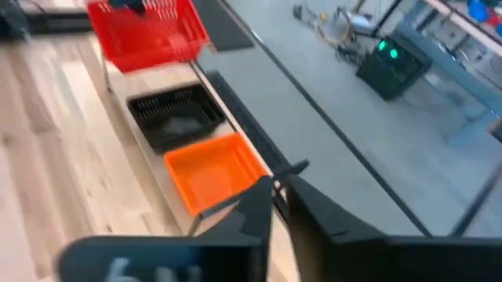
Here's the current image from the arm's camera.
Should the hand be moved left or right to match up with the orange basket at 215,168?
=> left
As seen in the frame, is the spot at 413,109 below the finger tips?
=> no
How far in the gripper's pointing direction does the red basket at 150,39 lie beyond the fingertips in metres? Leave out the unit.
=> 0.377
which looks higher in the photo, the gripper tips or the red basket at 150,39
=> the red basket at 150,39
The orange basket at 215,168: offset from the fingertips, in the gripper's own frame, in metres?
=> 0.091 to the left, 0.169 down, 0.353 forward
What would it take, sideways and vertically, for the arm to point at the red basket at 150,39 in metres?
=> 0.194 to the left, 0.069 up
